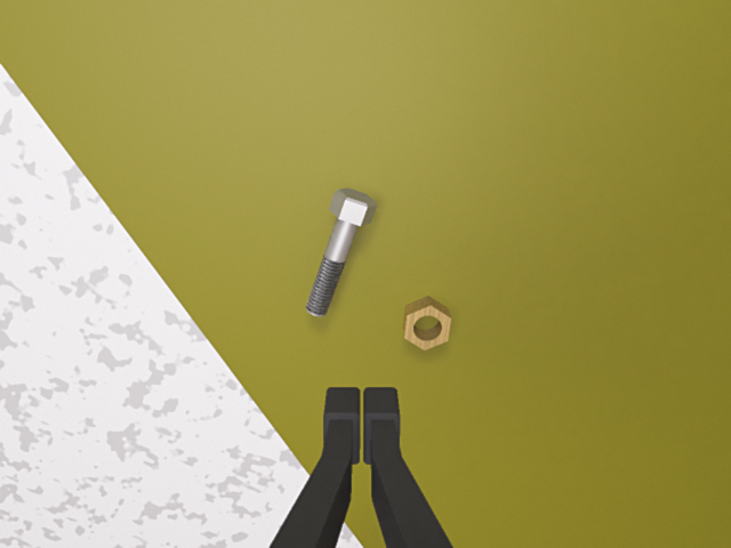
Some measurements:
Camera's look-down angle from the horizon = 66 degrees
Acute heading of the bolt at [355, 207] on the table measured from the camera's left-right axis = 71 degrees
